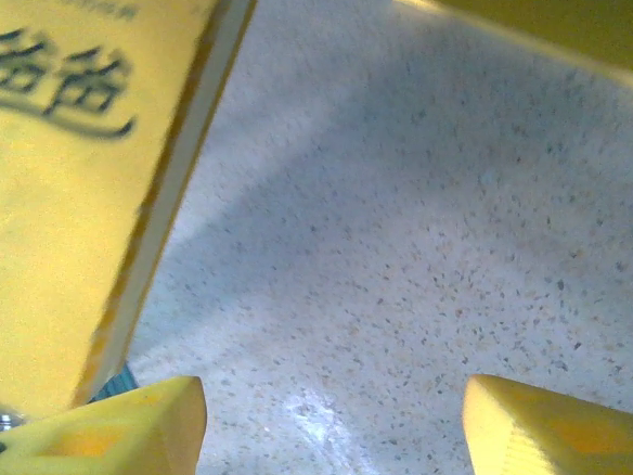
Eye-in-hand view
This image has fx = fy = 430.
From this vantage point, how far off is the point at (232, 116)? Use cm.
Roughly 37.9 cm.
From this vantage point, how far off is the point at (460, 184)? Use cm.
Roughly 24.7 cm.
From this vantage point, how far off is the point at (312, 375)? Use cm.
Roughly 26.3 cm.
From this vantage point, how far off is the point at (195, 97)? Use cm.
Roughly 8.2 cm.
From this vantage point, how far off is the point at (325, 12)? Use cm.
Roughly 35.2 cm.
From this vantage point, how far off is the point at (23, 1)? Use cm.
Roughly 8.3 cm.
